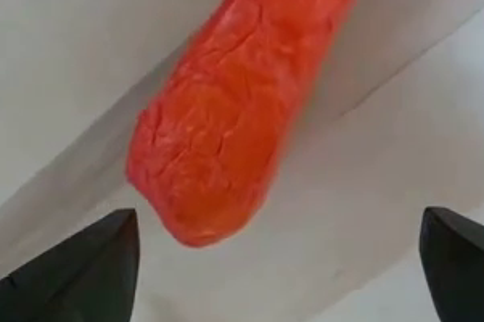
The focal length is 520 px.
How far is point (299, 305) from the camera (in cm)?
16.0
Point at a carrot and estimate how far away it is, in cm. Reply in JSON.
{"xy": [264, 55], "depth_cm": 11.4}
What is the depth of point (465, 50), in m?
0.136
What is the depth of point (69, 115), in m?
0.157
